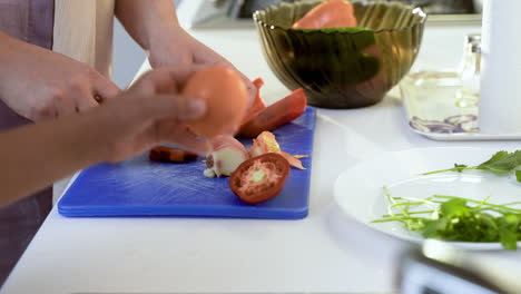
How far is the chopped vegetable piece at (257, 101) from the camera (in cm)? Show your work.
Opposite edges: (257, 77), (246, 123)
Actual size ≈ 8.4 cm
Size in the image = √((257 − 246)² + (123 − 77)²) = 47 px
Focal length ≈ 740 px
Distance from the camera = focal length × actual size ÷ size in the image = 740 × 8.4 ÷ 47 = 132.3 cm
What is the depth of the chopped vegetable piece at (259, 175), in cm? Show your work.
Opposite edges: (229, 177), (287, 177)
Actual size ≈ 8.2 cm
Size in the image = 287 − 229 = 58 px
Distance from the camera = focal length × actual size ÷ size in the image = 740 × 8.2 ÷ 58 = 104.6 cm
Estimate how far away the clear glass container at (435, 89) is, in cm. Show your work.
Opposite edges: (470, 33), (470, 134)
Actual size ≈ 19.4 cm
Size in the image = 134 − 33 = 101 px
Distance from the camera = focal length × actual size ÷ size in the image = 740 × 19.4 ÷ 101 = 142.1 cm
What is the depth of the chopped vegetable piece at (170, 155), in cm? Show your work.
Opposite edges: (149, 153), (197, 156)
Actual size ≈ 7.6 cm
Size in the image = √((197 − 149)² + (156 − 153)²) = 48 px
Distance from the camera = focal length × actual size ÷ size in the image = 740 × 7.6 ÷ 48 = 117.2 cm
